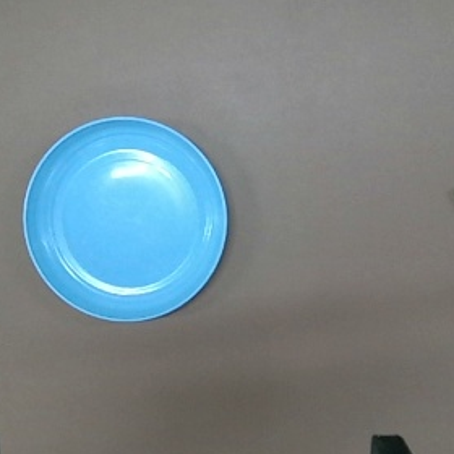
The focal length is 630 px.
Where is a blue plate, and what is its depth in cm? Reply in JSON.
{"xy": [127, 219], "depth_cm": 62.2}
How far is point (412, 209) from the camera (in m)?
0.616
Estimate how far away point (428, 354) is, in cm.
62.2
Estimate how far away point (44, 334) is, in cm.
63.9
